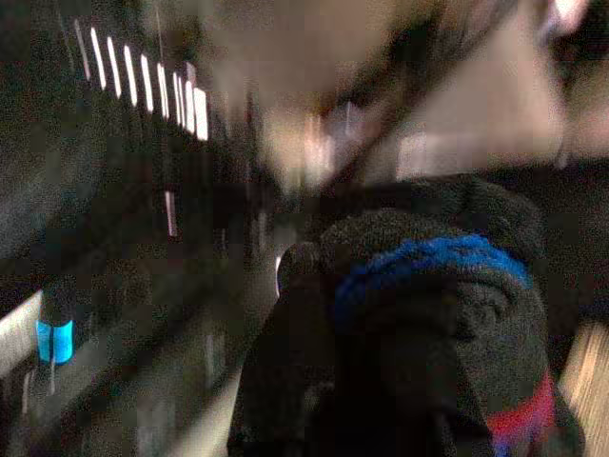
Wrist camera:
Tell me the distance between the camera and the spot at pixel (319, 291). Report lengths in centimeters. Roughly is fine. -> 7 cm.
Tell me the distance between the camera and the spot at pixel (579, 327). Report lengths in centimeters. Roughly is fine. -> 22 cm.
Tell me the distance between the camera and the spot at pixel (457, 261). Report lengths in centimeters. Roughly is fine. -> 6 cm.
Tell me the distance between the camera and the spot at pixel (412, 248). Report lengths in centimeters. Roughly is fine. -> 7 cm.
Tell me the distance between the camera and the spot at pixel (247, 244). Report lengths in centimeters. Roughly is fine. -> 43 cm.
